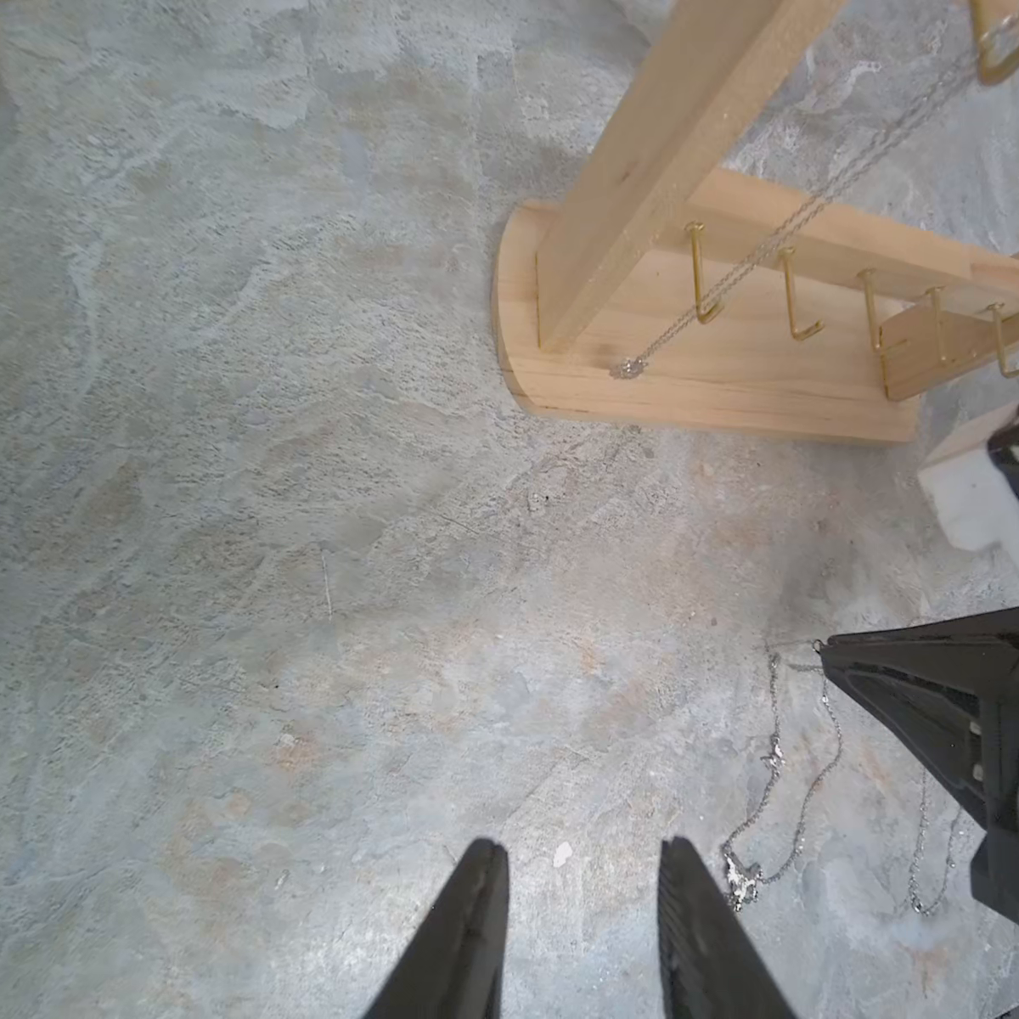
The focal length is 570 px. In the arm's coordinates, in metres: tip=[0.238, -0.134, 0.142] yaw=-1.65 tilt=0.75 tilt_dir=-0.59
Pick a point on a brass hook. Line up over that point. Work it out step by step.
Brass hook: at (695, 228)
Going straight down, the gripper lands at: (440, 737)
Error right in the picture: about 0.060 m
Error up in the picture: about 0.155 m
Picture right, in the arm's axes = (cos(yaw), sin(yaw)) = (cos(-1.65), sin(-1.65)) = (-0.079, -0.997)
Picture up, in the arm's axes = (-sin(yaw), cos(yaw)) = (0.997, -0.079)
Move = error right * picture right + error up * picture up = 0.060 * (-0.079, -0.997) + 0.155 * (0.997, -0.079) = (0.150, -0.072) m
Goal = tip + move = (0.238, -0.134) + (0.150, -0.072) = (0.388, -0.206) m
Distance to move = sqrt(0.150^2 + (-0.072)^2) = 0.166 m
Already lined up (within 0.02 m)? 0.166 >= 0.02, so no
